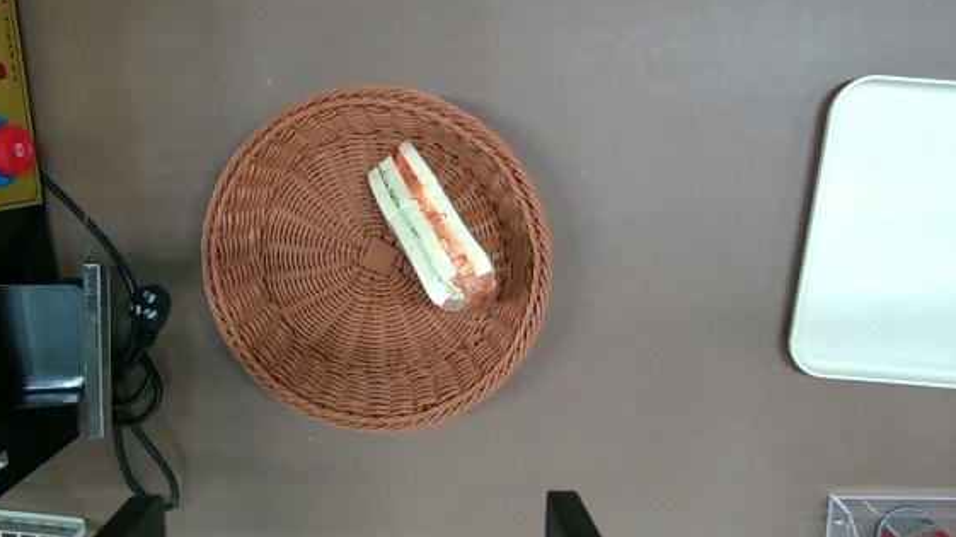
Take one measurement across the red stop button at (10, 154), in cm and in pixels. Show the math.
Actual span: about 4.2 cm
Opposite edges: (10, 125), (10, 176)
Span in pixels = 176 - 125 = 51 px
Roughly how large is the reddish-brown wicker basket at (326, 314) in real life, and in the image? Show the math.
Actual span: about 28.9 cm
Opposite edges: (203, 259), (551, 259)
Span in pixels = 551 - 203 = 348 px
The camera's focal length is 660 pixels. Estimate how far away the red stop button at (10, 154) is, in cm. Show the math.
Depth = focal length * actual span / span in pixels = 660 * 4.2 / 51 = 54.4 cm
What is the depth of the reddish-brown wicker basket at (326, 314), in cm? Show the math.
Depth = focal length * actual span / span in pixels = 660 * 28.9 / 348 = 54.8 cm
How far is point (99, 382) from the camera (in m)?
0.549
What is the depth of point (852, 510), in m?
0.621
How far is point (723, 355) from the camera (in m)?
0.602
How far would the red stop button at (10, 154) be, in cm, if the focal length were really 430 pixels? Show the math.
Depth = focal length * actual span / span in pixels = 430 * 4.2 / 51 = 35.4 cm
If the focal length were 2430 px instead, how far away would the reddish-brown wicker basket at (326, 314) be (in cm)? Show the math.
Depth = focal length * actual span / span in pixels = 2430 * 28.9 / 348 = 201.8 cm
